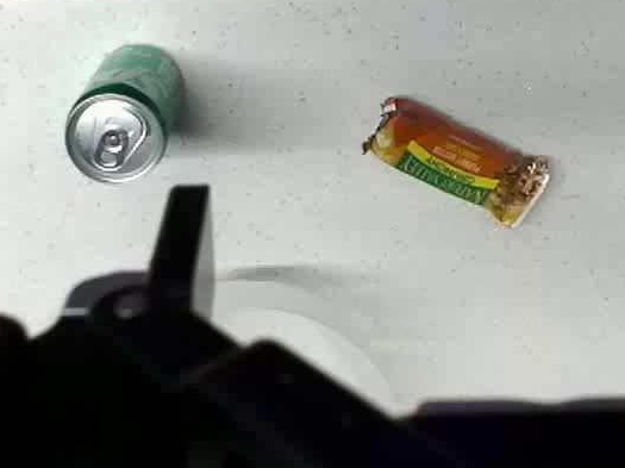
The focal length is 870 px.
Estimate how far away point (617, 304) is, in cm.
63.5
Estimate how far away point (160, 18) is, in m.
0.562
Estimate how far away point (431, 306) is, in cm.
63.5
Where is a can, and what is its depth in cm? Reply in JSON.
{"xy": [124, 116], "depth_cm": 47.9}
